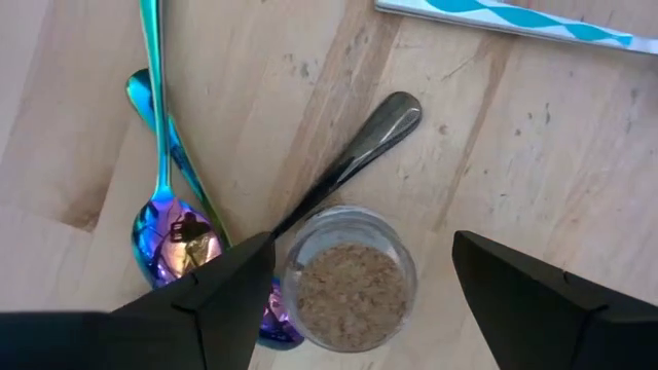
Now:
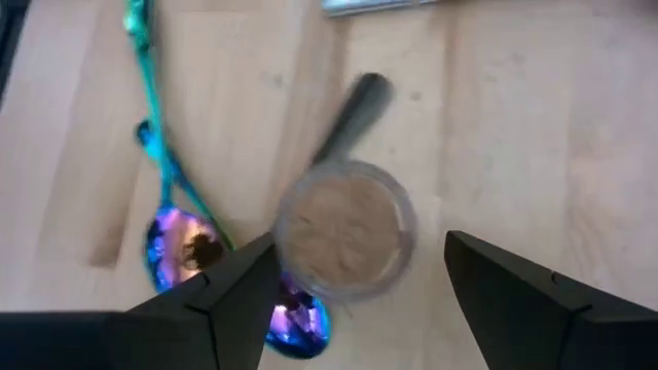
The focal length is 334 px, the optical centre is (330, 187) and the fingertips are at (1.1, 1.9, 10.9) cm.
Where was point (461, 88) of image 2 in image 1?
[486, 133]
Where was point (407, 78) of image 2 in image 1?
[439, 107]
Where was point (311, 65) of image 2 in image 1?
[343, 64]
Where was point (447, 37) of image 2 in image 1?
[492, 73]
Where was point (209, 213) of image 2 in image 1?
[205, 196]
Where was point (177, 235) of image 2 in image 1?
[170, 219]
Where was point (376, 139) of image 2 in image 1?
[393, 161]
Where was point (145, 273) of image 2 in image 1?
[130, 250]
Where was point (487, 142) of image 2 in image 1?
[495, 191]
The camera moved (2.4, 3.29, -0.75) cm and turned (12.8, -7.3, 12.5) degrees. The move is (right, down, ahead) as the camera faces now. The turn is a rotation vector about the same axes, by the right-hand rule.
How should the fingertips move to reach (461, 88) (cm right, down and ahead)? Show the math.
Same point in image 1: (486, 133)
Lens distortion: small
Corrected for the turn = (486, 133) rotated by (-12.8, 7.3, -12.5) degrees = (528, 168)
Shift in y = 168 - 88 = 80 px
Pixels from centre = 168 - 187 = -19 px
Depth = (focal length * move down - pixels from centre * move ahead) / shift = (334 * 3.29 - (-19) * (-0.75)) / 80 = (1098.86 - 14.25) / 80 = 1084.61 / 80 = 13.6 cm
Right of the camera = (x - centre x) * depth / focal length = (461 - 330) * 13.6 / 334 = 5.3 cm
Down from the camera = (y - centre y) * depth / focal length = (88 - 187) * 13.6 / 334 = -4.0 cm
From the fingertips = (right, down, depth) - fingertips = (5.3, -4.0, 13.6) - (1.1, 1.9, 10.9) = (4.2, -5.9, 2.7) cm
Between the fingers? no
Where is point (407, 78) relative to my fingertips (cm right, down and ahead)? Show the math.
Same point in image 1: (439, 107)
Lens distortion: small
Corrected for the turn = (439, 107) rotated by (-12.8, 7.3, -12.5) degrees = (471, 154)
Shift in y = 154 - 78 = 76 px
Pixels from centre = 154 - 187 = -33 px
Depth = (focal length * move down - pixels from centre * move ahead) / shift = (334 * 3.29 - (-33) * (-0.75)) / 76 = (1098.86 - 24.75) / 76 = 1074.11 / 76 = 14.1 cm
Right of the camera = (x - centre x) * depth / focal length = (407 - 330) * 14.1 / 334 = 3.3 cm
Down from the camera = (y - centre y) * depth / focal length = (78 - 187) * 14.1 / 334 = -4.6 cm
From the fingertips = (right, down, depth) - fingertips = (3.3, -4.6, 14.1) - (1.1, 1.9, 10.9) = (2.2, -6.5, 3.2) cm
Between the fingers? no
